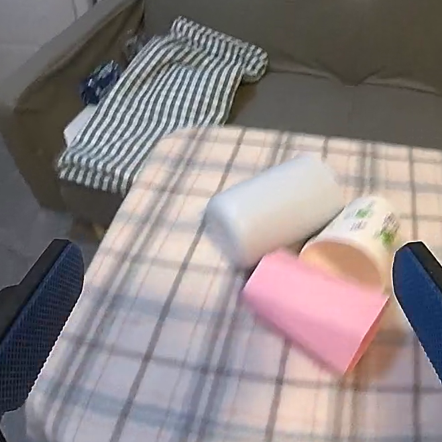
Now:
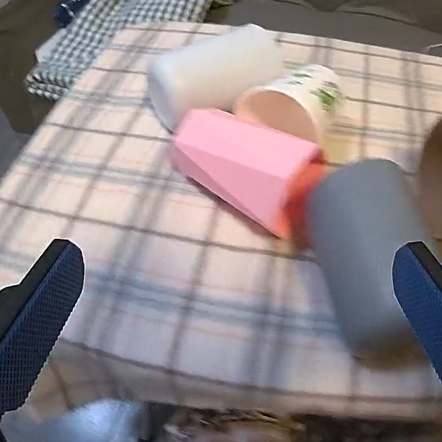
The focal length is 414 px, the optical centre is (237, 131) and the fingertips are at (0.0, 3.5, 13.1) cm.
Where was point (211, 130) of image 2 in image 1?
[284, 282]
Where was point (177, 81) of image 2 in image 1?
[241, 222]
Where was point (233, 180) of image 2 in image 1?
[307, 330]
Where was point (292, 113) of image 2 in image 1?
[360, 263]
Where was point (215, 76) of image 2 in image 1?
[277, 211]
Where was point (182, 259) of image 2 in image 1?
[257, 397]
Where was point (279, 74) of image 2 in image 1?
[338, 205]
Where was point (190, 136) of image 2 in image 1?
[264, 287]
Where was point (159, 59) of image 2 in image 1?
[220, 196]
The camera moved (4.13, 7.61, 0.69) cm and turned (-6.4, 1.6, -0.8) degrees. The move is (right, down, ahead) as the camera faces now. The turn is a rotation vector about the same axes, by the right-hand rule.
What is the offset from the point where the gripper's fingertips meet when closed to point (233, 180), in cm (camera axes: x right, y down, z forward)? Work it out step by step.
Same point in image 1: (307, 330)
Lens distortion: too large to triangulate
Estimated depth ≈ 26.2 cm
Right of the camera = (x - centre x) · depth / focal length = (233 - 237) · 26.2 / 414 = -0.3 cm
Down from the camera = (y - centre y) · depth / focal length = (180 - 131) · 26.2 / 414 = 3.1 cm
Offset = (right, down, depth) - fingertips = (-0.3, 3.1, 26.2) - (0.0, 3.5, 13.1) = (-0.3, -0.4, 13.1) cm
Is that point where the fingertips would close? no
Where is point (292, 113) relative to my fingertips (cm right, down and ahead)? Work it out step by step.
Same point in image 1: (360, 263)
Lens distortion: too large to triangulate
Estimated depth ≈ 28.8 cm
Right of the camera = (x - centre x) · depth / focal length = (292 - 237) · 28.8 / 414 = 3.8 cm
Down from the camera = (y - centre y) · depth / focal length = (113 - 131) · 28.8 / 414 = -1.3 cm
Offset = (right, down, depth) - fingertips = (3.8, -1.3, 28.8) - (0.0, 3.5, 13.1) = (3.8, -4.8, 15.7) cm
Is that point where the fingertips would close? no
